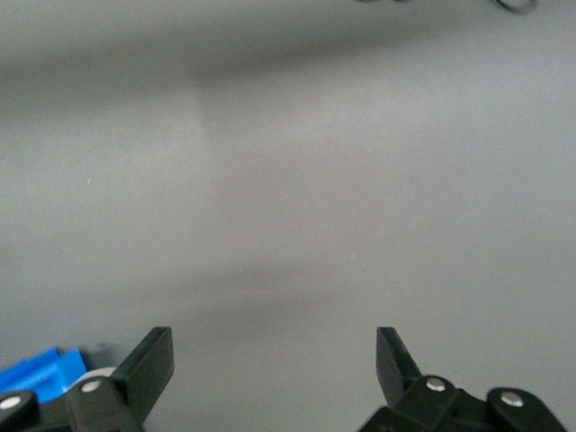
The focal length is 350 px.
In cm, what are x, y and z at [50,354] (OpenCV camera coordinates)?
(-41.8, 23.9, 60.2)

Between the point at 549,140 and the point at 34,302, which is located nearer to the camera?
the point at 549,140

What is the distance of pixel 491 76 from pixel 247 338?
57.5 cm

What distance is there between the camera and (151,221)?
577 millimetres

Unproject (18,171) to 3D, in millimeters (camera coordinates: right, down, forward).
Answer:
(-453, -77, 574)

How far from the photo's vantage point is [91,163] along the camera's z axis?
56.7cm

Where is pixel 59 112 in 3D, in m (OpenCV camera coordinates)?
(-0.372, -0.170, 0.557)

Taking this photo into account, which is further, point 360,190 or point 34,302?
point 34,302

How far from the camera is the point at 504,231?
559 mm

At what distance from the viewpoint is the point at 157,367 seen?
0.451ft

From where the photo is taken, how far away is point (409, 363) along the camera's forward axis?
11.9cm

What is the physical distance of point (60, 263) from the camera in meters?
0.59

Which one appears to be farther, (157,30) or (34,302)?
(34,302)

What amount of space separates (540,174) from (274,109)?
1.413ft

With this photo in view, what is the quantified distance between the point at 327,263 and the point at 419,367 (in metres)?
0.25

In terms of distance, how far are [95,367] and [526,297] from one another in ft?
2.47

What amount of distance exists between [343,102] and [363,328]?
37.5 cm

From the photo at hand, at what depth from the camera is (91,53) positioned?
542 mm

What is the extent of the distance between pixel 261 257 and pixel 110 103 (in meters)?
0.35

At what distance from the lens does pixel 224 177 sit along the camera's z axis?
56.3 cm

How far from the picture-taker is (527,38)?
51.5 cm
